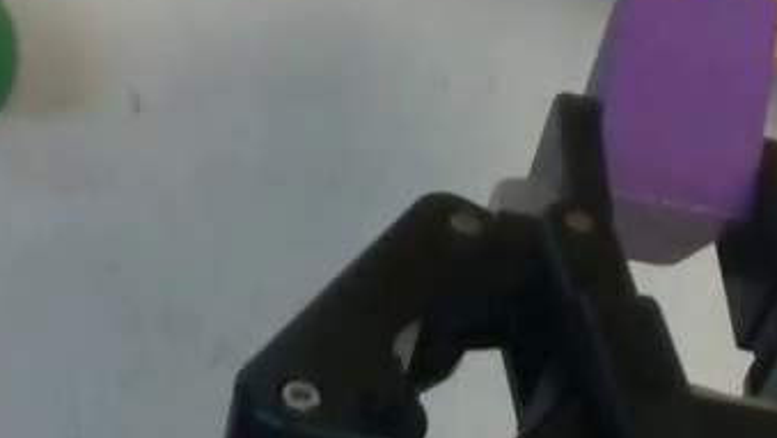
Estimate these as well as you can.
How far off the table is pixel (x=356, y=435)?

About 23.9 centimeters

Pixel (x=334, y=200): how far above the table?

About 0.0 centimeters

